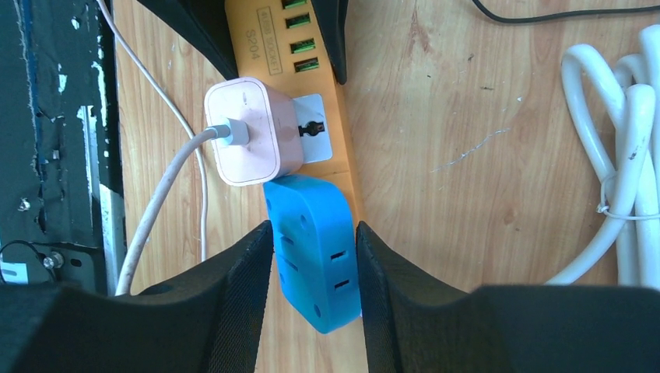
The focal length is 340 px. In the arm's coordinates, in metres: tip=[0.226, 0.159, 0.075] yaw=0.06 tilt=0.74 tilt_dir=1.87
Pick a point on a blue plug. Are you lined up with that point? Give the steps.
Blue plug: pixel (306, 201)
Going straight down, the gripper lands at: (313, 228)
Error right in the picture ≈ 0.002 m
Error up in the picture ≈ 0.016 m
Picture right, in the arm's axes = (cos(yaw), sin(yaw)) = (cos(0.06), sin(0.06)) = (0.998, 0.060)
Picture up, in the arm's axes = (-sin(yaw), cos(yaw)) = (-0.060, 0.998)
Move = error right × picture right + error up × picture up = 0.002 × (0.998, 0.060) + 0.016 × (-0.060, 0.998) = (0.001, 0.016) m
New position = tip + move = (0.226, 0.159) + (0.001, 0.016) = (0.227, 0.175) m
Distance to move = √(0.001² + 0.016²) = 0.016 m
Lined up (within 0.02 m)? 0.016 < 0.02, so yes
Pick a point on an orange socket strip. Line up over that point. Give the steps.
Orange socket strip: pixel (267, 23)
Going straight down, the gripper lands at: (313, 228)
Error right in the picture ≈ -0.031 m
Error up in the picture ≈ 0.096 m
Picture right, in the arm's axes = (cos(yaw), sin(yaw)) = (cos(0.06), sin(0.06)) = (0.998, 0.060)
Picture up, in the arm's axes = (-sin(yaw), cos(yaw)) = (-0.060, 0.998)
Move = error right × picture right + error up × picture up = -0.031 × (0.998, 0.060) + 0.096 × (-0.060, 0.998) = (-0.037, 0.094) m
New position = tip + move = (0.226, 0.159) + (-0.037, 0.094) = (0.189, 0.253) m
Distance to move = √((-0.037)² + 0.094²) = 0.101 m
Already lined up (within 0.02 m)? 0.101 ≥ 0.02, so no
